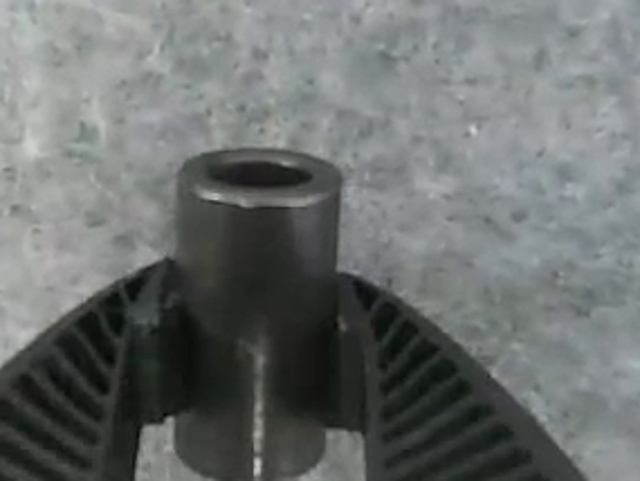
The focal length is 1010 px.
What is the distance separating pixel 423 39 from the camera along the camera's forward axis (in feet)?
0.458

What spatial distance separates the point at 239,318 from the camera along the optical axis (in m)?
0.117

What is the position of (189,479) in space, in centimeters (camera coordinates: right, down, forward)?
(-1.8, 3.3, 14.4)

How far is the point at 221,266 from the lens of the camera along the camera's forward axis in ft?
0.380

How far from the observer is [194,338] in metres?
0.121

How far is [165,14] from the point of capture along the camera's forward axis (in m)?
0.140

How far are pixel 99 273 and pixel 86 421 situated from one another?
0.042 meters

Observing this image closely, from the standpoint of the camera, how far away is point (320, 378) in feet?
0.405

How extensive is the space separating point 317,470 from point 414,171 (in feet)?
0.142

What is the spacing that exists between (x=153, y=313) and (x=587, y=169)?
63 mm

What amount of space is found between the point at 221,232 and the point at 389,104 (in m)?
0.038

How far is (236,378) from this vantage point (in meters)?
0.119

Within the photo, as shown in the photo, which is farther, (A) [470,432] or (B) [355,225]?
(B) [355,225]

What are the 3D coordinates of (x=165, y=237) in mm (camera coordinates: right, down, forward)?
(-22, 0, 142)

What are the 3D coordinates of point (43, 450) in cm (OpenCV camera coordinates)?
(-2.6, 2.0, 9.8)

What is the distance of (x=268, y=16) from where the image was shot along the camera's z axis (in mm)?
140

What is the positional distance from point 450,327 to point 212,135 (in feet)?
0.140

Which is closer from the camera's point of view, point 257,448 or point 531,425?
point 531,425

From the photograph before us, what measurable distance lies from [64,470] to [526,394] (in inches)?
2.77

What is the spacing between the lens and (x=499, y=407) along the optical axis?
0.103 meters

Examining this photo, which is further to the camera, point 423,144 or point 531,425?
point 423,144
